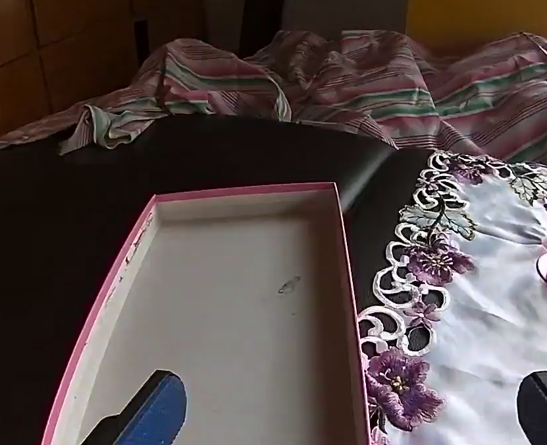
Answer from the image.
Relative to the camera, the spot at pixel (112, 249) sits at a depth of 15.7 in.
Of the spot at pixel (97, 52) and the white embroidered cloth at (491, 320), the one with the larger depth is the spot at pixel (97, 52).
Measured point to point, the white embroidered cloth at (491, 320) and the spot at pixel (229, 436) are 8.2 in apart.
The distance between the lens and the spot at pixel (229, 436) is 8.4 in.
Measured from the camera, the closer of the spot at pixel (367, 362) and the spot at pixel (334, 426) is the spot at pixel (334, 426).
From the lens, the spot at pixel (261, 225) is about 15.4 in away.
